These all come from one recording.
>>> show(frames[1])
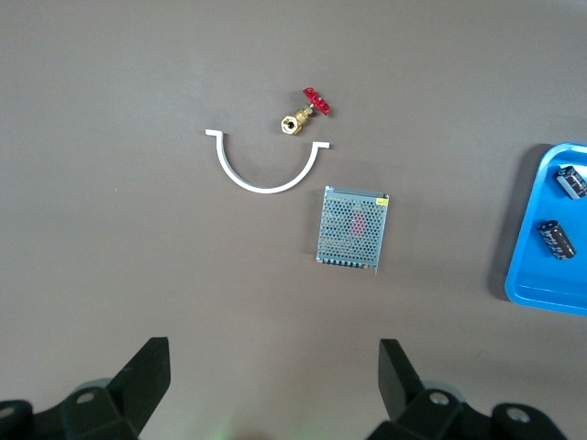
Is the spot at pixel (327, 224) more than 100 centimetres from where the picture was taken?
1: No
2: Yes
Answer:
1
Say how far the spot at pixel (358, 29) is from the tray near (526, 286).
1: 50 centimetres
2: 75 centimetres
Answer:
1
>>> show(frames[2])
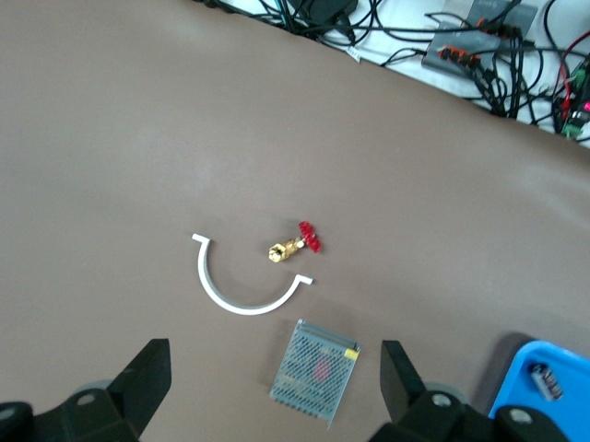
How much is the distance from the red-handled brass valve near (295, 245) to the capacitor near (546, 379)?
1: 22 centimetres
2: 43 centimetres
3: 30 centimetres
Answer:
2
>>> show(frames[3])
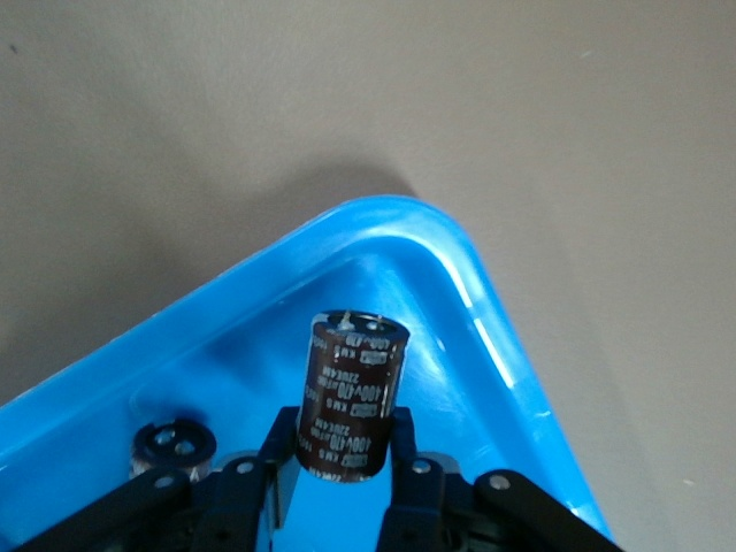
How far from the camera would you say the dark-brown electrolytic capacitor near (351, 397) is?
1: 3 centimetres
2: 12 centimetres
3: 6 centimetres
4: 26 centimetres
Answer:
2
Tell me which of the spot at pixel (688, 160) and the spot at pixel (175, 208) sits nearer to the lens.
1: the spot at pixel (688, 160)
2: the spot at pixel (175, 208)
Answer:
2
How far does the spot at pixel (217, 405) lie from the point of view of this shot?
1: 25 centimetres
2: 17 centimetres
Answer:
2
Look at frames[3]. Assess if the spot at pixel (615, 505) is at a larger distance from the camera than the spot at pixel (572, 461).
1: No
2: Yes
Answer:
2
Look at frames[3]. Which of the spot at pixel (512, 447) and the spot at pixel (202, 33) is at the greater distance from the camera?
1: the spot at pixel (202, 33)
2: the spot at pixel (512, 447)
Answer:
2
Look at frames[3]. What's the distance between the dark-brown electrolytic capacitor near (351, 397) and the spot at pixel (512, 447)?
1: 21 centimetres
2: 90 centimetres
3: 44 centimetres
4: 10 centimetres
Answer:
4
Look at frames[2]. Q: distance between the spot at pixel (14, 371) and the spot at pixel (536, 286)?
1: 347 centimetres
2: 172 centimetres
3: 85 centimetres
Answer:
3
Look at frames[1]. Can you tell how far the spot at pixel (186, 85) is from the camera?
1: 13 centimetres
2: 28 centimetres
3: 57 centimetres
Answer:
3
